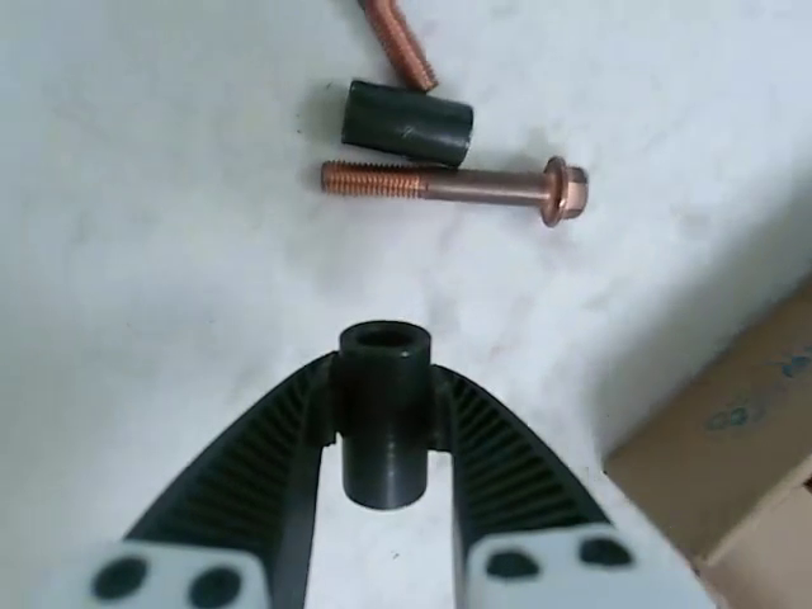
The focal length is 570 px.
> Report the longest visible dimension of the black sleeve at pixel <385, 433>. In inches, please. Use a full sentence.
The span of the black sleeve at pixel <385, 433> along its longest direction is 1.6 in.
> From the camera, how far is the black sleeve at pixel <385, 433> (inches)? Use a full sentence.
Relative to the camera, the black sleeve at pixel <385, 433> sits at a depth of 4.7 in.
> How wide is the black sleeve at pixel <385, 433>, so I know how far to open the claw (inches)? Use a full sentence.
The black sleeve at pixel <385, 433> has a width of 0.9 in.
> Please report the distance between the lens and the box at pixel <735, 471>. In inches, please. Use a full sentence.
The box at pixel <735, 471> appears at a camera distance of 5.9 in.
